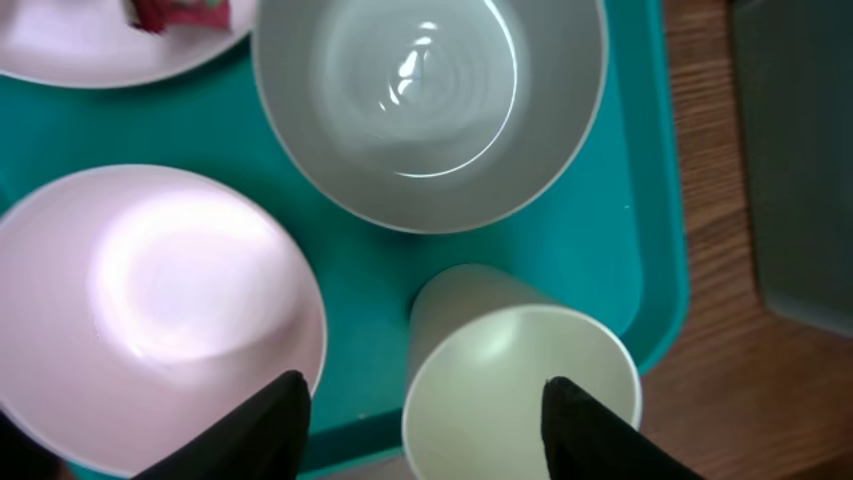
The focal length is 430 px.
Operator question: how far should I jog the arm left/right and up/down to center on the small plate near <72, 46>? Measure in millimeters.
Left by 135 millimetres / up by 67 millimetres
